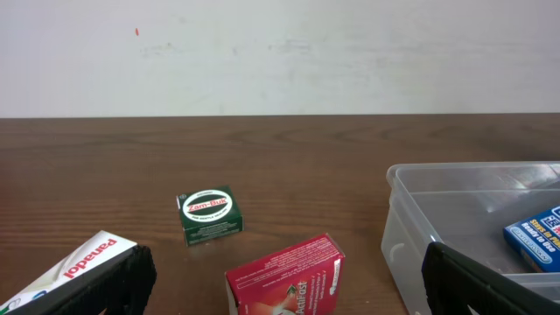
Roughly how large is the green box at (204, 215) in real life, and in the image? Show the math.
True size ≈ 6.2 cm
Edge pixels: (181, 220), (238, 208)
Size in pixels = √((238 - 181)² + (220 - 208)²) = 58 px
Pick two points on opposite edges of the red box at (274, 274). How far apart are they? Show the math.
True size ≈ 8.8 cm
Edge pixels: (226, 274), (340, 274)
Size in pixels = 340 - 226 = 114 px
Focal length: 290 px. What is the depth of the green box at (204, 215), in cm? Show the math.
Depth = focal length · true size / size in pixels = 290 · 6.2 / 58 = 31.0 cm
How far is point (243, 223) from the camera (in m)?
0.339
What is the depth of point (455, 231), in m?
0.318
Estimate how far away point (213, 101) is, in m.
0.594
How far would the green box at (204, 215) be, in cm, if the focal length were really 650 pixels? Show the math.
Depth = focal length · true size / size in pixels = 650 · 6.2 / 58 = 69.5 cm
